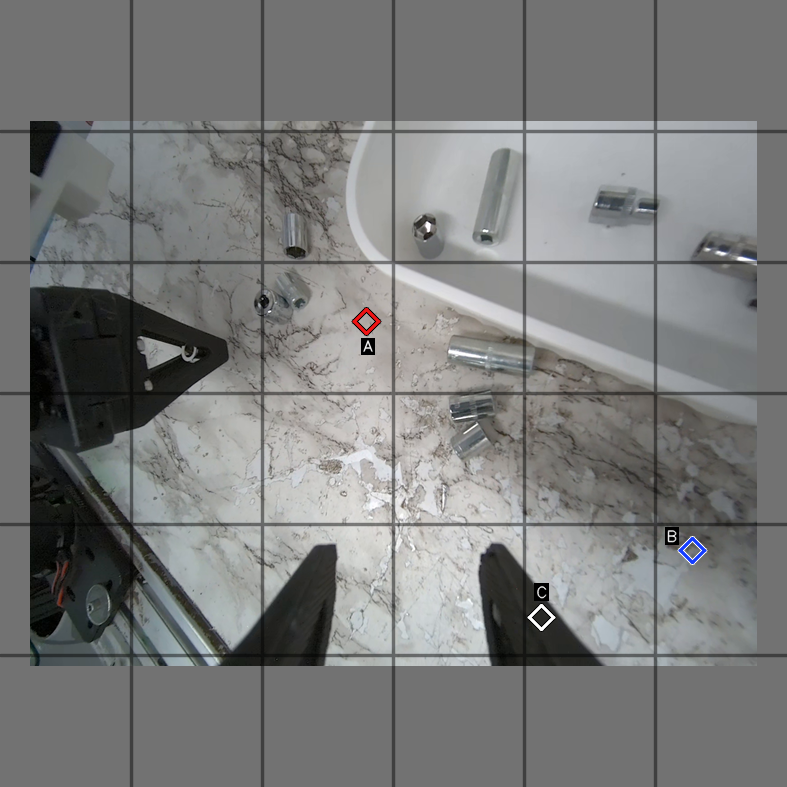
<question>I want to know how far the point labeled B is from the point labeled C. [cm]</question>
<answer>Going straight from the point labeled B to the point labeled C covers 14 cm.</answer>
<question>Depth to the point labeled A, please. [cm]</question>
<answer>In this image, the depth of the point labeled A is roughly 22 cm.</answer>
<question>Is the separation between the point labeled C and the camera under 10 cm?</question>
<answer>yep</answer>
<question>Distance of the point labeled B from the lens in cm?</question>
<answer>The point labeled B lies at roughly 15 cm from the camera.</answer>
